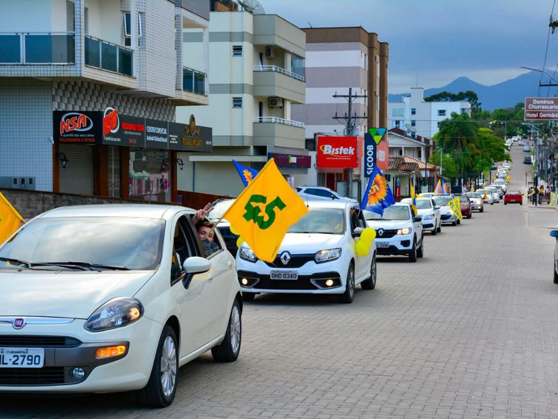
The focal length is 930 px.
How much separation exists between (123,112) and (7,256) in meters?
26.4

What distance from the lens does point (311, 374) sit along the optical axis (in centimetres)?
883

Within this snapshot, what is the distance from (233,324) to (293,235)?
19.1 feet

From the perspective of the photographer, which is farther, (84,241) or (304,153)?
(304,153)

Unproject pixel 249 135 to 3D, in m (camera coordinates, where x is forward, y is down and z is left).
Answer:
(53.74, -4.30, 1.70)

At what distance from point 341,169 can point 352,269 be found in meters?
57.4

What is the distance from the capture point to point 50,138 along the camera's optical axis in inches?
1121

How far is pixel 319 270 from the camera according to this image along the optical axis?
14222 mm

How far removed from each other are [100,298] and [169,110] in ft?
105

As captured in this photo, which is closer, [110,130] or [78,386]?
[78,386]

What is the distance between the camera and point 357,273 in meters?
15.4

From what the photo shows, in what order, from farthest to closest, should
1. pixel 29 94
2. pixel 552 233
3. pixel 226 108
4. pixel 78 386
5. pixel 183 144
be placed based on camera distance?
1. pixel 226 108
2. pixel 183 144
3. pixel 29 94
4. pixel 552 233
5. pixel 78 386

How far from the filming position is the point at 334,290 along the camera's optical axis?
14337mm

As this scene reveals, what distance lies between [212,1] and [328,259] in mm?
46146

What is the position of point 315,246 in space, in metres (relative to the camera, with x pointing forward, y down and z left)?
(14.48, 0.58, -0.57)

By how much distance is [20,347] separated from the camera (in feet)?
21.3

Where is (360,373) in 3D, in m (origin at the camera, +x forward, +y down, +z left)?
(8.88, 1.57, -0.78)

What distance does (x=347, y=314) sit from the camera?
13515 millimetres

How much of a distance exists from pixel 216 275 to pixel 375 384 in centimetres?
178

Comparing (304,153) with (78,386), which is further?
(304,153)

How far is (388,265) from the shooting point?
23195 mm

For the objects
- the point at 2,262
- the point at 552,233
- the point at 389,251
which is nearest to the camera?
the point at 2,262

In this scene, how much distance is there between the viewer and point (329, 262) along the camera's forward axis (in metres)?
14.3
